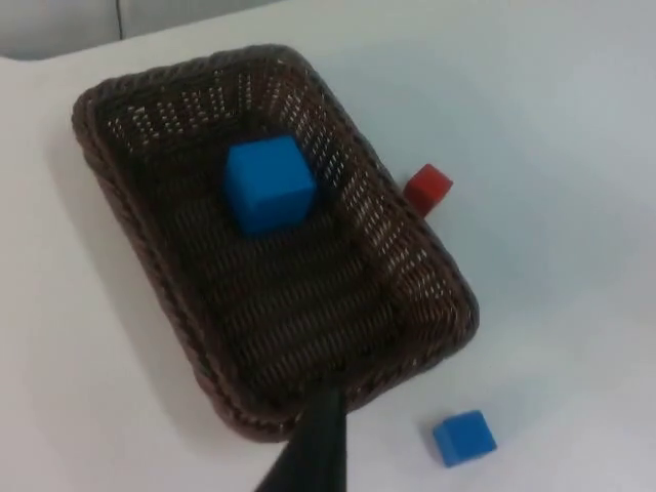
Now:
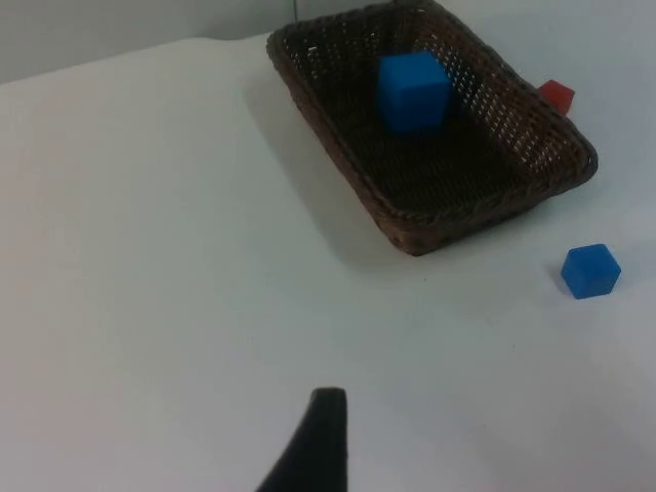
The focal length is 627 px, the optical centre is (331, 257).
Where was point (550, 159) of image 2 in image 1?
[427, 294]
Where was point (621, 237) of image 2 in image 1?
[494, 376]
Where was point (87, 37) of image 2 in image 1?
out of view
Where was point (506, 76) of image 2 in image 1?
[381, 182]
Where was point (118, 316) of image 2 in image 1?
out of view
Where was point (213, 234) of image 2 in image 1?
[3, 399]
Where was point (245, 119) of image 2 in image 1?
[49, 199]
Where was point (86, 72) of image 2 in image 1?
out of view
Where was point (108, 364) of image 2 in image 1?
out of view
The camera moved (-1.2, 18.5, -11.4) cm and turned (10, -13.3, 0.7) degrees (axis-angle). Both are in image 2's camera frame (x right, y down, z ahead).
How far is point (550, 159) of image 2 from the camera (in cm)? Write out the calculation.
Same point in image 1: (427, 294)
Lens distortion: small
Corrected for the turn = (427, 294) rotated by (-10, 13.3, -0.7) degrees = (591, 411)
Disparity in y = 411 - 159 = 252 px
Pixels from centre = 411 - 257 = 154 px
Depth = (focal length * move down - pixels from centre * move ahead) / disparity = (627 * 18.5 - 154 * (-11.4)) / 252 = (11599.5 - (-1755.6)) / 252 = 13355.1 / 252 = 53.0 cm
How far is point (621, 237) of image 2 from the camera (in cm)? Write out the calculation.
Same point in image 1: (494, 376)
Lens distortion: small
Corrected for the turn = (494, 376) rotated by (-10, 13.3, -0.7) degrees = (680, 510)
Disparity in y = 510 - 237 = 273 px
Pixels from centre = 510 - 257 = 253 px
Depth = (focal length * move down - pixels from centre * move ahead) / disparity = (627 * 18.5 - 253 * (-11.4)) / 273 = (11599.5 - (-2884.2)) / 273 = 14483.7 / 273 = 53.1 cm
